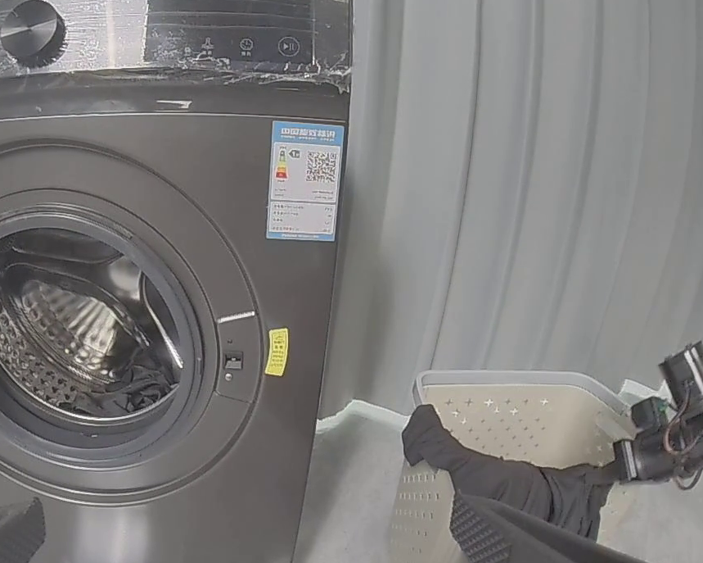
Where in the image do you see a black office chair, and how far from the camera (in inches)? No black office chair in view
